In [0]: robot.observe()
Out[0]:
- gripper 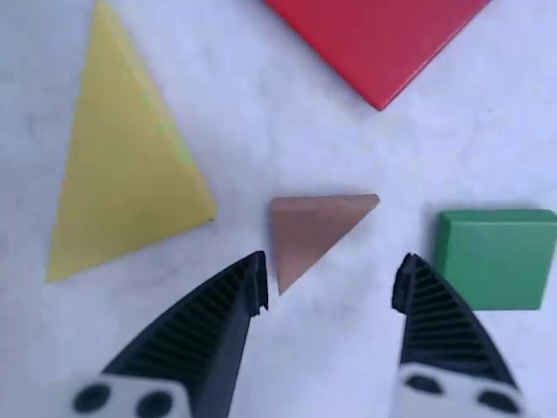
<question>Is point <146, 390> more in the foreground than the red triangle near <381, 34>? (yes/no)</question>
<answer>Yes</answer>
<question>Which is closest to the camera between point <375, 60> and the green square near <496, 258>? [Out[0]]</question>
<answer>point <375, 60></answer>
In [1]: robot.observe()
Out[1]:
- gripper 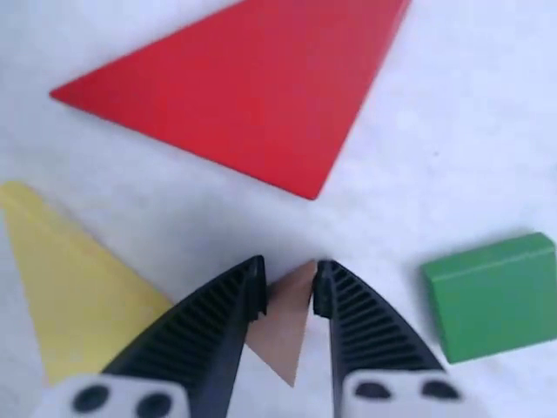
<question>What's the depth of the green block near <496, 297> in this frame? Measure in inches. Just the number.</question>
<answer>4.2</answer>
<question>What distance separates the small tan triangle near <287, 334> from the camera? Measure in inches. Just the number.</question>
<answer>4.7</answer>
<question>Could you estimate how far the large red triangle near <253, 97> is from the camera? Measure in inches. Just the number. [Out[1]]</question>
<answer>3.3</answer>
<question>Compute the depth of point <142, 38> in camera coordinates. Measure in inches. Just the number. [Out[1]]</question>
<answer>3.4</answer>
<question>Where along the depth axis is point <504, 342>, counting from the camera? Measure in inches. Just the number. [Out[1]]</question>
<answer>4.5</answer>
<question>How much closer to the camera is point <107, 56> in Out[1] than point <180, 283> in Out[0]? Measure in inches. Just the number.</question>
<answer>2.3</answer>
